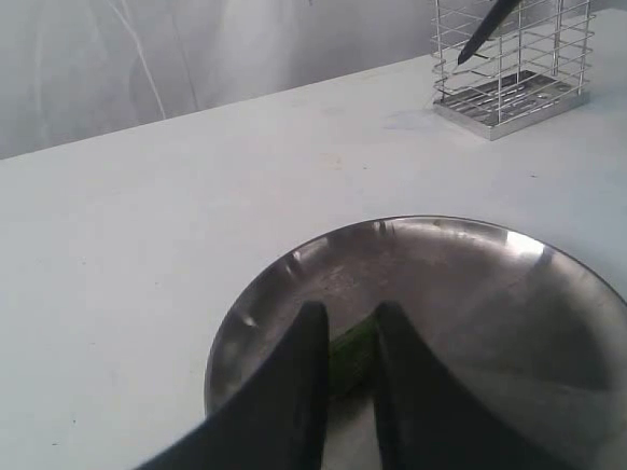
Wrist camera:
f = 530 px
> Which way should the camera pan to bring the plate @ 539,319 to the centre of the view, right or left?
right
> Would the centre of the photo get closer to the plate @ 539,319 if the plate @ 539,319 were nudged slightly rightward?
no
